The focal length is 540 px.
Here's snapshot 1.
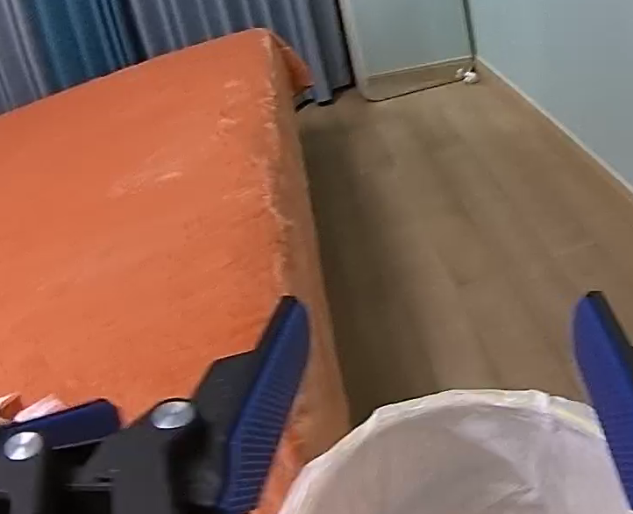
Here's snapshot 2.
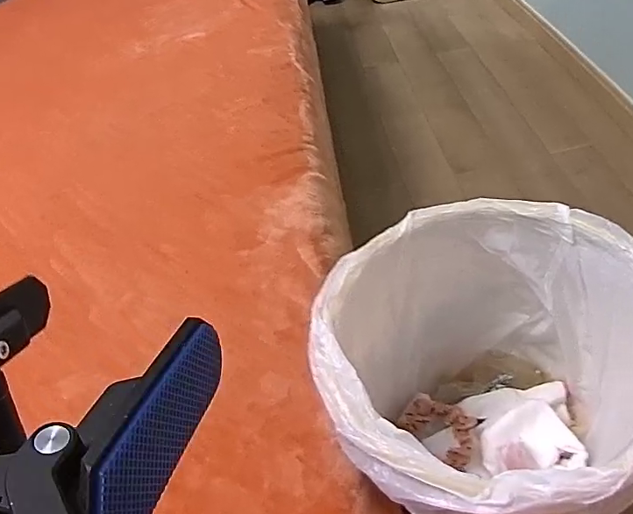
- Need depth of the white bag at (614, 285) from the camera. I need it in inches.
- 15.2 inches
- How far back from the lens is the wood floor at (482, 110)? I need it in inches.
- 52.8 inches
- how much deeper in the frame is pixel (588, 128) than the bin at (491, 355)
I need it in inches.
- 26.7 inches
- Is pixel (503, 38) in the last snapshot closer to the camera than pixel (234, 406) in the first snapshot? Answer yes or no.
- no
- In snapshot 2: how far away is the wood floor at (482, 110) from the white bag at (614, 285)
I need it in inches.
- 41.6 inches
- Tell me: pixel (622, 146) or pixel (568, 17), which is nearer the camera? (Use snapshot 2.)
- pixel (622, 146)
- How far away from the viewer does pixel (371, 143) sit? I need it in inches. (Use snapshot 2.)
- 52.3 inches
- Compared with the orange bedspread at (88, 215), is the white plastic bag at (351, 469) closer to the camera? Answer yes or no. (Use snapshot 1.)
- yes
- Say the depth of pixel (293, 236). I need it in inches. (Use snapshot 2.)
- 18.9 inches
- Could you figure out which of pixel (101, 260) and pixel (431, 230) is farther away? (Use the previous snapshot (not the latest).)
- pixel (431, 230)
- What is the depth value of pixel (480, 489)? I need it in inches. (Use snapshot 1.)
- 17.4 inches
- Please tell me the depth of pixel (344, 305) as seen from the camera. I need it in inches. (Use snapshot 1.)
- 48.3 inches
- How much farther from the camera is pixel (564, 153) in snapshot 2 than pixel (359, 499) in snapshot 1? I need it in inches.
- 30.9 inches
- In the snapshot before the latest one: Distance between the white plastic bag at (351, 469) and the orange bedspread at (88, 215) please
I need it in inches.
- 25.7 inches
